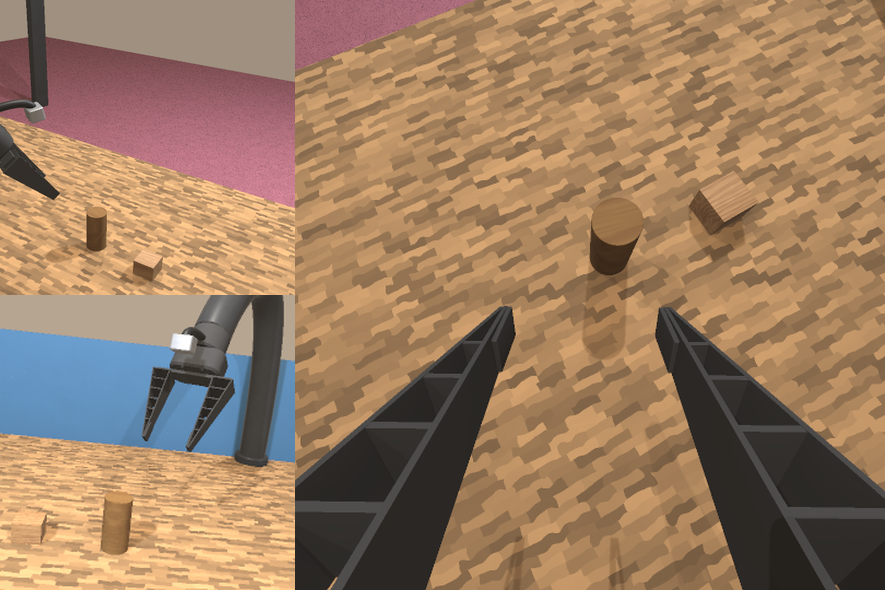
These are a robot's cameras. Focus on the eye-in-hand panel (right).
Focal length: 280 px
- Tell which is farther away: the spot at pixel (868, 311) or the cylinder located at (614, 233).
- The spot at pixel (868, 311)
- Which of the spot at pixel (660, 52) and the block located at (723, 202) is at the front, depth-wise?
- The block located at (723, 202)
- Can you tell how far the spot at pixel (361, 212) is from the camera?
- 304 mm
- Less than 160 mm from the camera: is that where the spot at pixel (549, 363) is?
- No
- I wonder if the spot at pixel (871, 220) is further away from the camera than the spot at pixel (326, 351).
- Yes
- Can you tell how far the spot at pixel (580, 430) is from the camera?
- 262 mm
